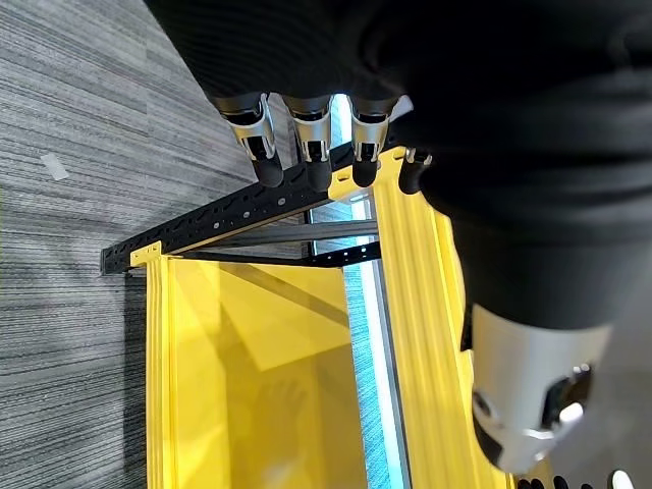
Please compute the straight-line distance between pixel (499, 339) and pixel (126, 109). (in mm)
704 mm.
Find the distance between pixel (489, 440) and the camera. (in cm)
8.0 cm.
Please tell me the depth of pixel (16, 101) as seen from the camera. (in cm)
45.3 cm.
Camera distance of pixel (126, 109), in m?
0.568 m.
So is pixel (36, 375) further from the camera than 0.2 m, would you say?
Yes.
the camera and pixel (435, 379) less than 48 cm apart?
Yes.
